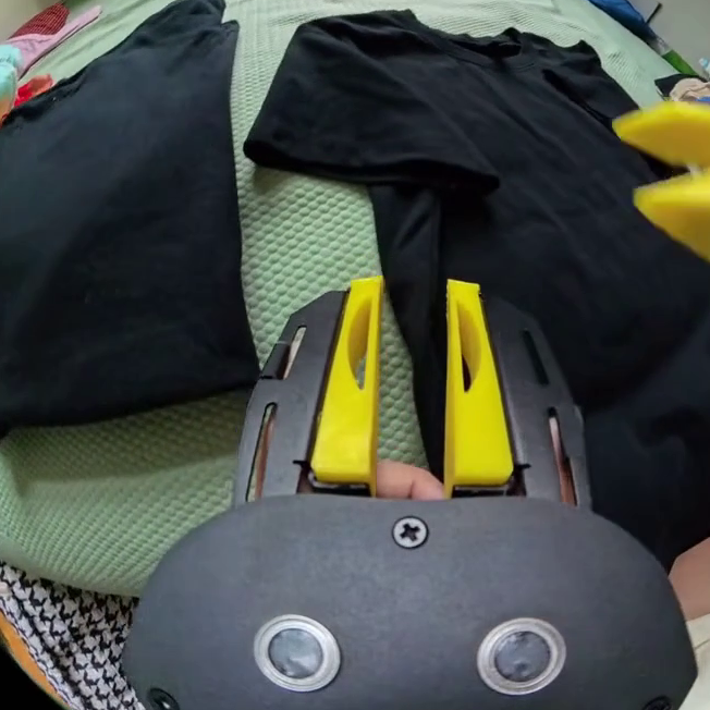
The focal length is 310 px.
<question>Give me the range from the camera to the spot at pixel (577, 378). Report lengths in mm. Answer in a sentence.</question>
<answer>The spot at pixel (577, 378) has a depth from the camera of 164 millimeters.</answer>
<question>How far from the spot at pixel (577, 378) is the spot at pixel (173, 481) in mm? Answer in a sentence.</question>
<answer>The distance of the spot at pixel (173, 481) from the spot at pixel (577, 378) is about 258 millimeters.</answer>
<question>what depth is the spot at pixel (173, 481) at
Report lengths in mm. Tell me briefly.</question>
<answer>The depth of the spot at pixel (173, 481) is 163 millimeters.</answer>
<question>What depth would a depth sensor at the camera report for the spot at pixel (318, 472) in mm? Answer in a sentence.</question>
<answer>Measured from the camera, the spot at pixel (318, 472) is 71 millimeters away.</answer>
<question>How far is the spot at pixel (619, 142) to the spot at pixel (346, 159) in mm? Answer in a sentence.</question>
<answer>The straight-line distance between the spot at pixel (619, 142) and the spot at pixel (346, 159) is 304 millimeters.</answer>
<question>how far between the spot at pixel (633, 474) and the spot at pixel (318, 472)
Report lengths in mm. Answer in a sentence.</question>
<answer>The distance from the spot at pixel (633, 474) to the spot at pixel (318, 472) is 217 millimeters.</answer>
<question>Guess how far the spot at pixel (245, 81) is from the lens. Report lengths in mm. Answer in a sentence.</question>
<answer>From where the picture was taken, the spot at pixel (245, 81) is about 189 millimeters away.</answer>
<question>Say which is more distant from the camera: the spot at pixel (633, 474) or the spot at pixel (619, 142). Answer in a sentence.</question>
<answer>Between the spot at pixel (633, 474) and the spot at pixel (619, 142), the greater distance from the camera belongs to the spot at pixel (619, 142).</answer>
